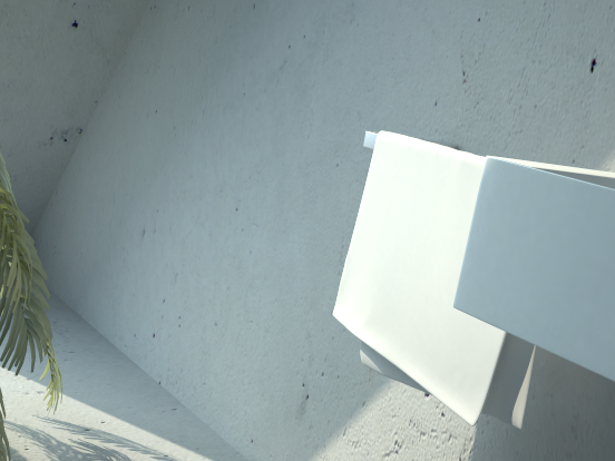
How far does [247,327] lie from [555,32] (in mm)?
1102

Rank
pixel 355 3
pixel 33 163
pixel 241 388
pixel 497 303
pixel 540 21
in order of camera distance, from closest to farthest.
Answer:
pixel 497 303 < pixel 540 21 < pixel 355 3 < pixel 241 388 < pixel 33 163

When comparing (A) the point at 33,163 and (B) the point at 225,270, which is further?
(A) the point at 33,163

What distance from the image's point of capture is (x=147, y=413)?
8.43ft

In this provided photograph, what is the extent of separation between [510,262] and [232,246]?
1.37 m

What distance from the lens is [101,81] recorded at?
126 inches

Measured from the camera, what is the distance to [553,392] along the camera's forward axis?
65.6 inches

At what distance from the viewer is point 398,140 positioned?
5.60 ft

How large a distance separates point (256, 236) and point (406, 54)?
650 mm

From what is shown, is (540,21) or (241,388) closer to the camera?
(540,21)

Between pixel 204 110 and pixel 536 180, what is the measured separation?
1.61m

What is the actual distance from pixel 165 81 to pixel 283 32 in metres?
0.61

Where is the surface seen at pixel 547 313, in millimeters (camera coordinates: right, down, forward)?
(282, 97, 1174)

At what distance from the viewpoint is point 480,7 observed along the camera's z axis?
185 centimetres

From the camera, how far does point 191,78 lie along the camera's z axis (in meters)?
2.75

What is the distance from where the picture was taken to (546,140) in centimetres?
170

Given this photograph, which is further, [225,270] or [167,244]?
[167,244]

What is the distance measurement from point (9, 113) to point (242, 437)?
1397 millimetres

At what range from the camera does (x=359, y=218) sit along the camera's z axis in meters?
1.78

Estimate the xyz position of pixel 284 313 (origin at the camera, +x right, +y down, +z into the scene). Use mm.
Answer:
(-54, 193, 2315)

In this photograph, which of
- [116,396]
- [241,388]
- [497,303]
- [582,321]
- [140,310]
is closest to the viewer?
[582,321]

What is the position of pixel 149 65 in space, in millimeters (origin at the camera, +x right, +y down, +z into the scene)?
(-478, -501, 2967)

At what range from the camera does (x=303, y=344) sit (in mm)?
2247
